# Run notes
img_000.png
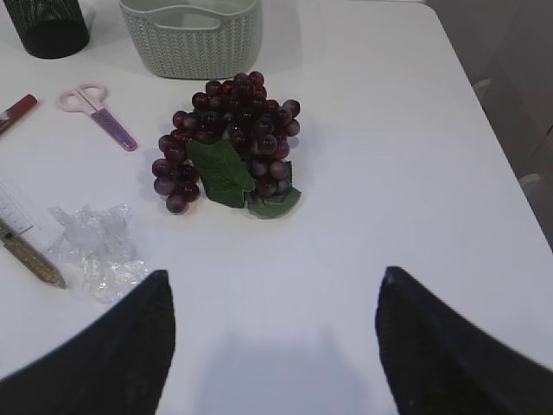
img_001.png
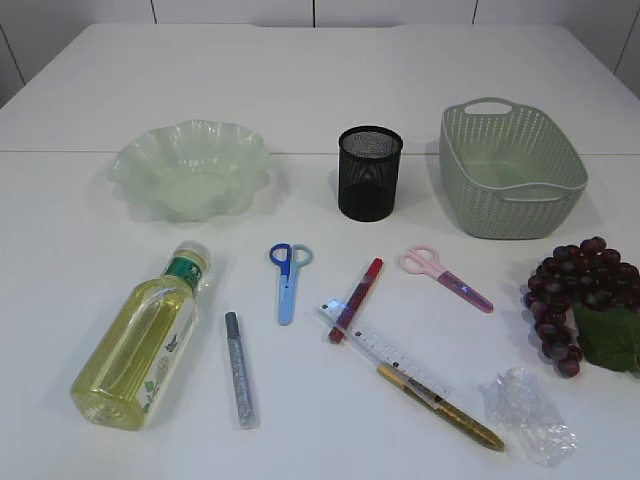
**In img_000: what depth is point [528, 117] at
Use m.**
0.934 m.

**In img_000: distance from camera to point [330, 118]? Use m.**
0.492 m.

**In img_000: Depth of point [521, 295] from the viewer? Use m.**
0.368 m.

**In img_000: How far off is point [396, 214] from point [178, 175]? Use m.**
0.213 m.

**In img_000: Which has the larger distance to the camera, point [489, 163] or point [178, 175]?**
Point [489, 163].

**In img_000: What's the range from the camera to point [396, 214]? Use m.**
0.413 m.

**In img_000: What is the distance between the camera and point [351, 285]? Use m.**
0.364 m.

